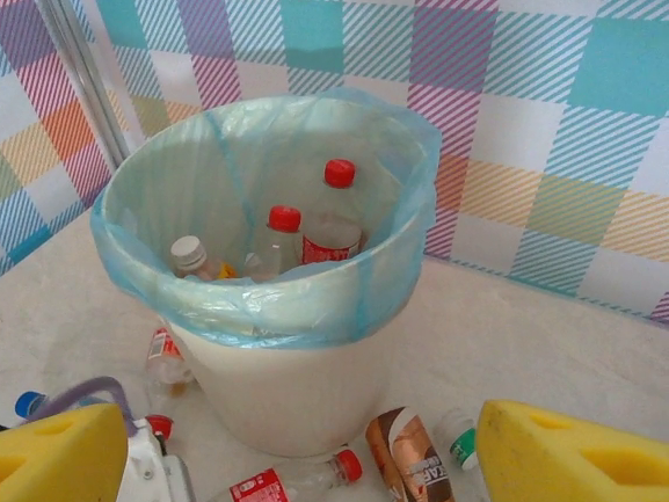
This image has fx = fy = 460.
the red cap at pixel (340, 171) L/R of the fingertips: right
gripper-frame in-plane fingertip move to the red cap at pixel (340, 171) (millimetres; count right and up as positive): [44, -52]
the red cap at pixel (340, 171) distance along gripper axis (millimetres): 372
